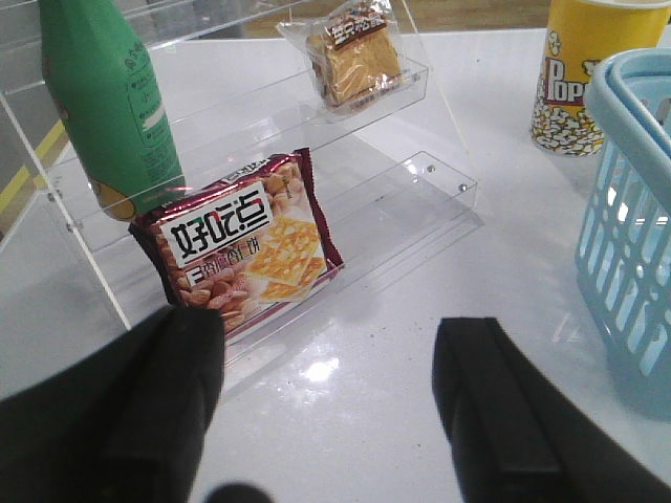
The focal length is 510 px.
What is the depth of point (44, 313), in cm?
45.5
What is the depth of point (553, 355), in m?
0.405
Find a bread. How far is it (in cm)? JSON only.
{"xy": [359, 58], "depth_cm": 46.2}
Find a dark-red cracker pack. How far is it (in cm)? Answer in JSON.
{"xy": [242, 246], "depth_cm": 38.4}
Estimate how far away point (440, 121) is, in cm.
66.7
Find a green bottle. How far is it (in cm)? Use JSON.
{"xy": [106, 100], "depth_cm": 32.0}
